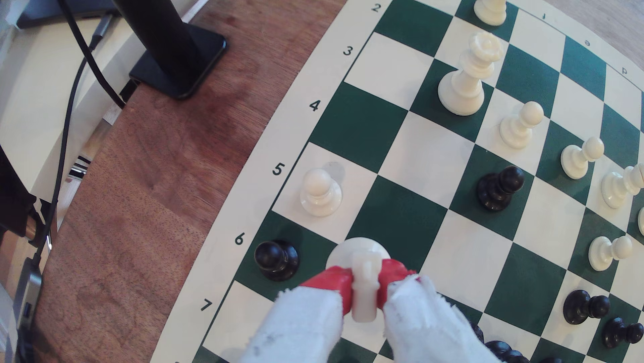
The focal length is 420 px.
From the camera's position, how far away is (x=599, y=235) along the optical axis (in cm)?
18.1

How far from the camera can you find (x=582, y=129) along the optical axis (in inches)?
7.74

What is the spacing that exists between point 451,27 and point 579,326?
0.182 metres

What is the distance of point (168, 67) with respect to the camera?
0.195 meters

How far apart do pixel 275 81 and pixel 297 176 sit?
0.053 m

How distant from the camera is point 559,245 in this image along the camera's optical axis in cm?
18.1

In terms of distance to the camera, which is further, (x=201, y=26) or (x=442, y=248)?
(x=201, y=26)

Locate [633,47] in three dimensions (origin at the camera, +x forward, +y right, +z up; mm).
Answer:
(214, 229, 111)

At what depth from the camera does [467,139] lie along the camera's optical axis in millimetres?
195

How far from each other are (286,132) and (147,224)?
0.085 metres

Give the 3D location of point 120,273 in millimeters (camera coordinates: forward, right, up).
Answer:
(182, -112, -43)

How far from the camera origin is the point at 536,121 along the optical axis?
0.559 ft

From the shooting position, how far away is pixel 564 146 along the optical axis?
19.4 cm

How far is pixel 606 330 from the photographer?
16.4 cm

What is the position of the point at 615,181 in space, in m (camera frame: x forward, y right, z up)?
(0.176, 0.151, 0.005)

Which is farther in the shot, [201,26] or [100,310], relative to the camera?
[201,26]

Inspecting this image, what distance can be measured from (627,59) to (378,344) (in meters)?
0.256

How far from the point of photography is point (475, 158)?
19.3cm

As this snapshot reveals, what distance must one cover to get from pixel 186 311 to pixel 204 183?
2.47 inches

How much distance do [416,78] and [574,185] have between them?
0.104m
